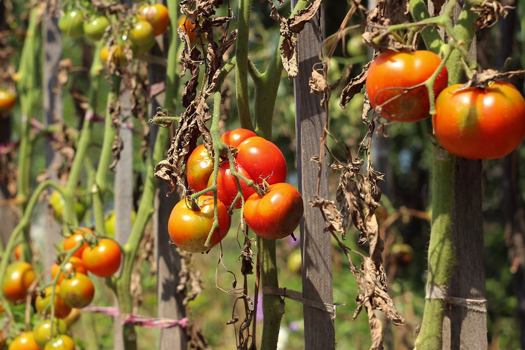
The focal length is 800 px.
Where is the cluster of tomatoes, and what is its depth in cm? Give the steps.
Pixel: (234, 185)
Endpoints: (168, 226), (286, 170)
Apparent size = sqrt((286 - 168)^2 + (226 - 170)^2) = 131 px
Physical size: about 12.3 cm
Distance from the camera = focal length * physical size / apparent size = 800 * 12.3 / 131 = 75.1 cm
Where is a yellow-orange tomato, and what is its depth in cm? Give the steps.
Pixel: (69, 268)
Endpoints: (50, 274), (83, 264)
Apparent size = sqrt((83 - 50)^2 + (274 - 264)^2) = 34 px
Physical size: about 4.9 cm
Distance from the camera = focal length * physical size / apparent size = 800 * 4.9 / 34 = 115.3 cm
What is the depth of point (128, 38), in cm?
111.3
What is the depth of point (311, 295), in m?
0.878
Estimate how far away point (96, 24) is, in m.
1.224
